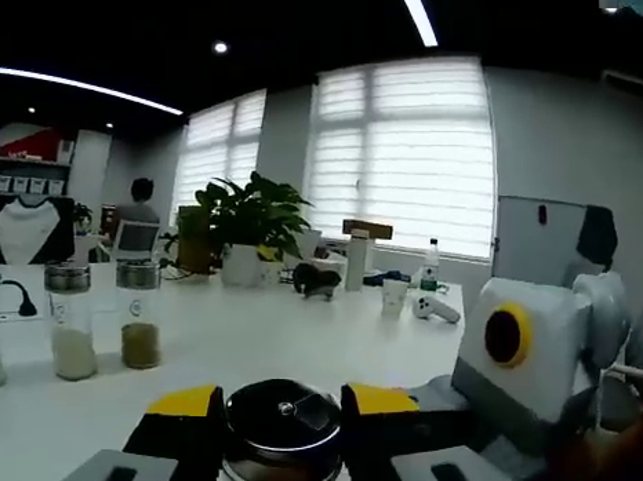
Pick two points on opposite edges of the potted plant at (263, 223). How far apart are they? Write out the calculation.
Real span ≈ 30.0 cm
Edges: (210, 239), (299, 214)
Span in the image = √((299 - 210)² + (239 - 214)²) = 92 px
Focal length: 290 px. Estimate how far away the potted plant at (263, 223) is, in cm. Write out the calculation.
Depth = focal length × real span / span in the image = 290 × 30.0 / 92 = 94.6 cm
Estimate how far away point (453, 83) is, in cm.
179.8
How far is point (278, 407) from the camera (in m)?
0.095
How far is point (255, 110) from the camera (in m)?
3.132
